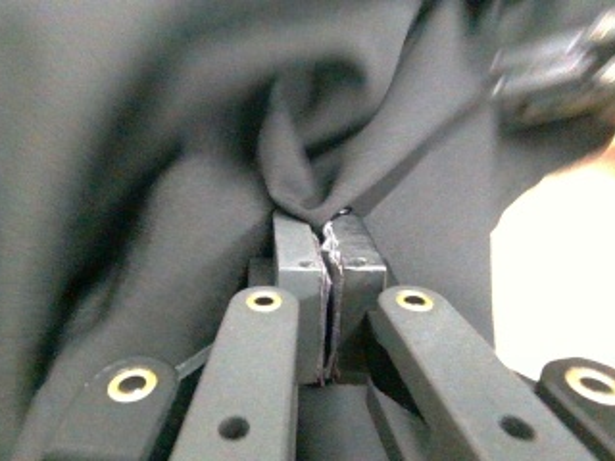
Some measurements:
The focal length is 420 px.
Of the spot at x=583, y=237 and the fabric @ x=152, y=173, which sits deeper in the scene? spot at x=583, y=237
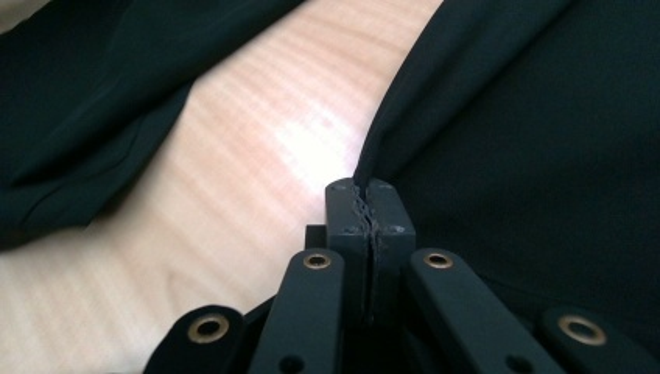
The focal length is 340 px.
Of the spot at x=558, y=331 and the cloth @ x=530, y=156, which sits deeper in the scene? cloth @ x=530, y=156
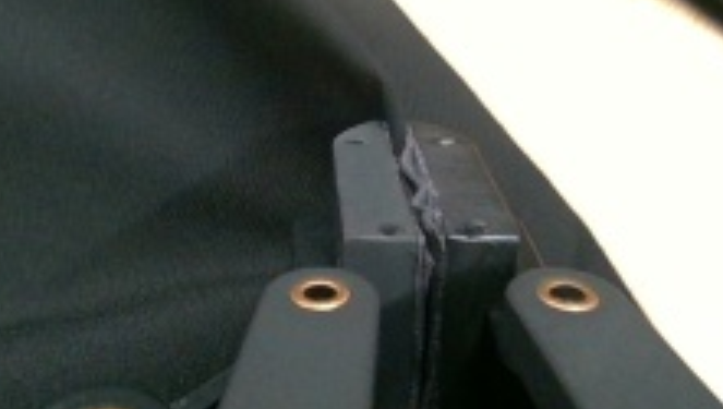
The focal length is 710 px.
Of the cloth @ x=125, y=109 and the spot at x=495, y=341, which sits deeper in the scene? cloth @ x=125, y=109
